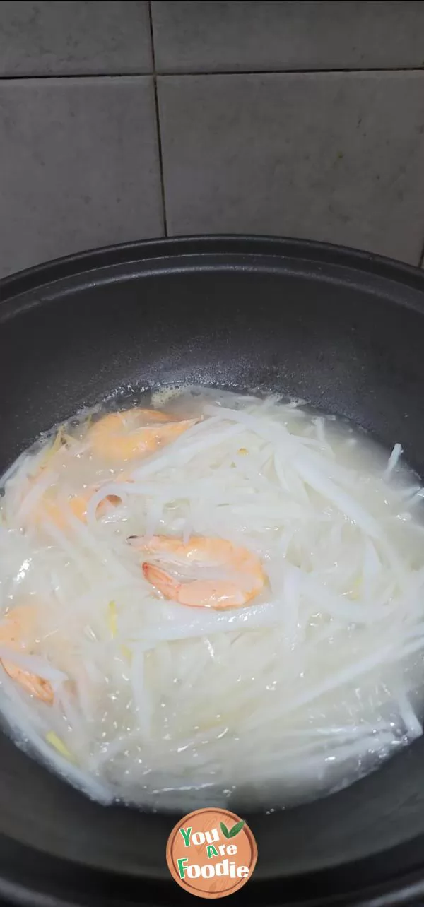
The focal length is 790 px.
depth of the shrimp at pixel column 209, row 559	37.1 centimetres.
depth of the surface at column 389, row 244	49.5 centimetres.
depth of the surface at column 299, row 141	44.2 centimetres.
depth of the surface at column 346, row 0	39.4 centimetres.
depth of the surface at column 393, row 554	37.9 centimetres.
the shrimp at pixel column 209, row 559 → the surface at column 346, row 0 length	28.4 centimetres.
